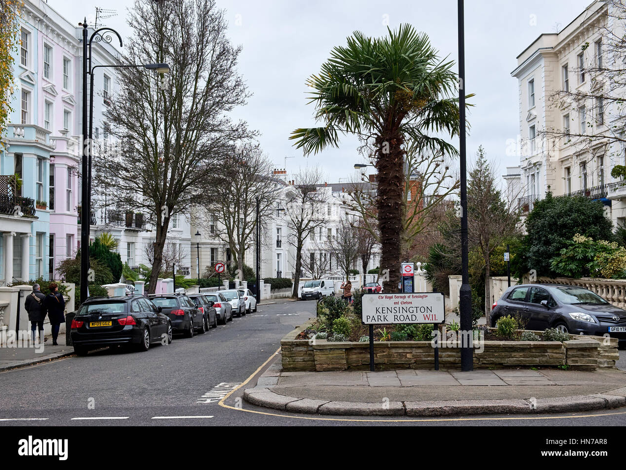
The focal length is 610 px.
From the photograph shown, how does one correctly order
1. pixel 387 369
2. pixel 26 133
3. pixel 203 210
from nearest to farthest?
pixel 387 369
pixel 26 133
pixel 203 210

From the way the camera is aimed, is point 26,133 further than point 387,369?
Yes

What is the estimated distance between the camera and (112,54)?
42276mm

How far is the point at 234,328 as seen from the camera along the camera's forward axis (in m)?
26.0

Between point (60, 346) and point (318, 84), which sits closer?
point (318, 84)

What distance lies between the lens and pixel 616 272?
64.8 feet

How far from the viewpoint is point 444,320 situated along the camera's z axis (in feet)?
35.0

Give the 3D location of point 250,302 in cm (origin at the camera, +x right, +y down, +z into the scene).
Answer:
(-400, 430, 3919)

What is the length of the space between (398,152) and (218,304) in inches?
702

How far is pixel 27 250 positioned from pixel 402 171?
20.9m

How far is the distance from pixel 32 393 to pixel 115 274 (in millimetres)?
23131

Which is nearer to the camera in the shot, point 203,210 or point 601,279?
point 601,279

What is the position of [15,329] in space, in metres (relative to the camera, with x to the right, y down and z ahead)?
(-9.39, 2.97, 19.32)

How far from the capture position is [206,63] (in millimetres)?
29514

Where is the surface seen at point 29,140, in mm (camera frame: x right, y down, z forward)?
(-13074, -4362, 28198)

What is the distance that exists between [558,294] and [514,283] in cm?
1193

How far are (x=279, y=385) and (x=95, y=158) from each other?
22583 millimetres

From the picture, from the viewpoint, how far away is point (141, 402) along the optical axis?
8.92 m

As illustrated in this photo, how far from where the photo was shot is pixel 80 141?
112 feet

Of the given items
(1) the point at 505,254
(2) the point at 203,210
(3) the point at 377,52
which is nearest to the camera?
(3) the point at 377,52

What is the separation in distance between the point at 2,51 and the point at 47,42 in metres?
22.9

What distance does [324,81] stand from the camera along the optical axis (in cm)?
1386

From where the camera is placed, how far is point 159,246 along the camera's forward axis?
28.5 metres
